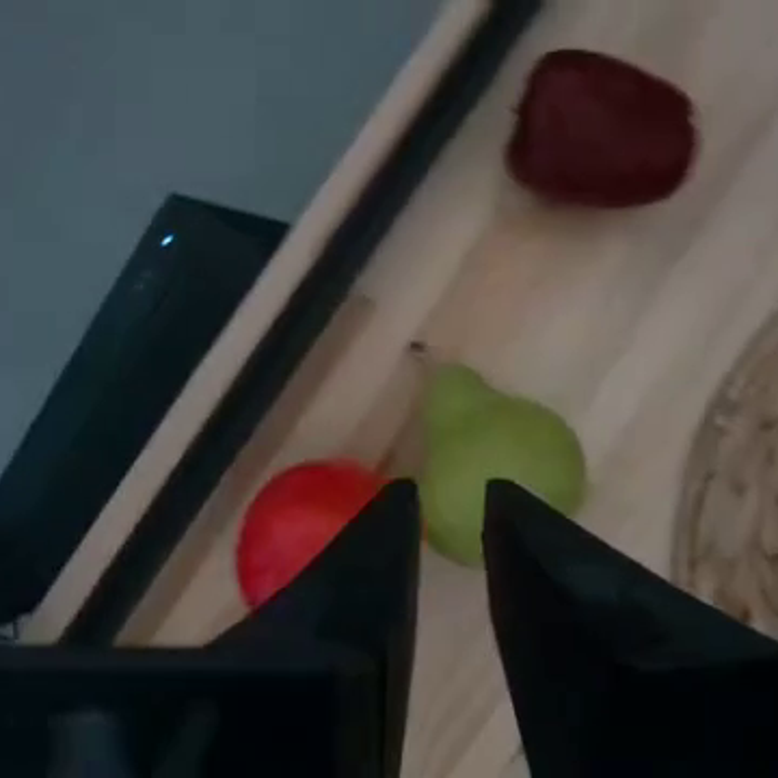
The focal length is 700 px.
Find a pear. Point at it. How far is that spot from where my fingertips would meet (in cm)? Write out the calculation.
Where the fingertips would meet: at (462, 517), depth ~ 11.0 cm
Pear: at (498, 459), depth ~ 28.6 cm
Forward = object depth - fingertip depth = 28.6 - 11.0 = 17.6 cm
Right of the fingertips ~ 3.1 cm
Down from the fingertips ~ 0.7 cm
Distance = sqrt(forward**2 + right**2 + down**2) = sqrt(17.6**2 + 3.1**2 + 0.7**2) = 17.9 cm
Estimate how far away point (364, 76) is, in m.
1.194
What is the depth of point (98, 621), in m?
0.344
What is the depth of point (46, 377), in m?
1.201
